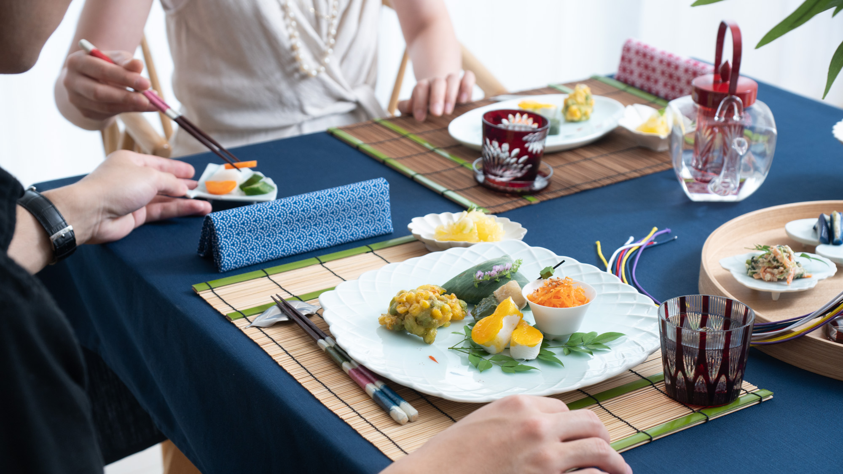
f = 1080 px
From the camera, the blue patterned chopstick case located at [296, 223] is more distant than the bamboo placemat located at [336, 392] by 7.9 inches.
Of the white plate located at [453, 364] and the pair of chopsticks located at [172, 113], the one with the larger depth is the pair of chopsticks.
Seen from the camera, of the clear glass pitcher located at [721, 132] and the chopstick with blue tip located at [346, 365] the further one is the clear glass pitcher.
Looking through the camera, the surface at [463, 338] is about 33.5 inches away.
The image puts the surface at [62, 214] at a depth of 38.9 inches.
